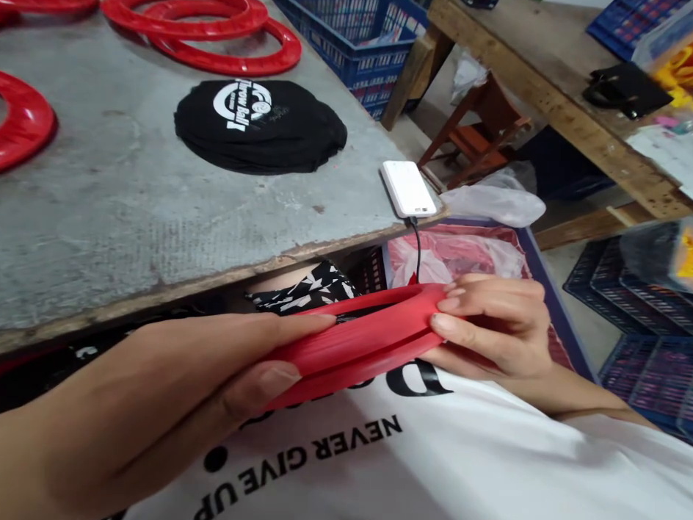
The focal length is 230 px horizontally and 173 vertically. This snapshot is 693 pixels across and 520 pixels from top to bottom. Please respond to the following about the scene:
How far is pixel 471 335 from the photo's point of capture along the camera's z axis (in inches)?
4.91

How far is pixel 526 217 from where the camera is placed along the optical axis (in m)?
0.717

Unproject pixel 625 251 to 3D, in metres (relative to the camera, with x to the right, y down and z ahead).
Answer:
(1.405, -0.055, 1.098)

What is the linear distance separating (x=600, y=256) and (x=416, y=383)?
5.862 feet

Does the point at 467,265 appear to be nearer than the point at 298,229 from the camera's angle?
No

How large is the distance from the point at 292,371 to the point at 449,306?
99 mm

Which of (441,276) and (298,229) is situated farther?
(441,276)

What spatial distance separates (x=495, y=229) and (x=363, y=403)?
0.983 meters

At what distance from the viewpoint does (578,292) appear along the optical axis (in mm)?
1231

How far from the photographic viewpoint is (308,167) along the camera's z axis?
39.7 centimetres

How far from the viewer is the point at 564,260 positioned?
136.3 cm

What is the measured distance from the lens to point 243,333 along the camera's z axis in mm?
104

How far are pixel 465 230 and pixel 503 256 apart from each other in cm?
18.3

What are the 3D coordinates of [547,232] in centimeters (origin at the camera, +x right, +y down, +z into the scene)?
(88.8, -16.1, 97.8)

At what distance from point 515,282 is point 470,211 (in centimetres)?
78.3

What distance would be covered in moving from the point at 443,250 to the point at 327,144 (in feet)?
2.070

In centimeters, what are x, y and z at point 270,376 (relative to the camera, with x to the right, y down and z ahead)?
(-3.1, 6.3, 9.5)

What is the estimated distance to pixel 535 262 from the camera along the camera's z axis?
79.7cm

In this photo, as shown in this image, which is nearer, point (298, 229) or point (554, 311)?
point (298, 229)

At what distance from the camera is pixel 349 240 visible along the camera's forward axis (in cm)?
36.9

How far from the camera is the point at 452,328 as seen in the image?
0.126 m
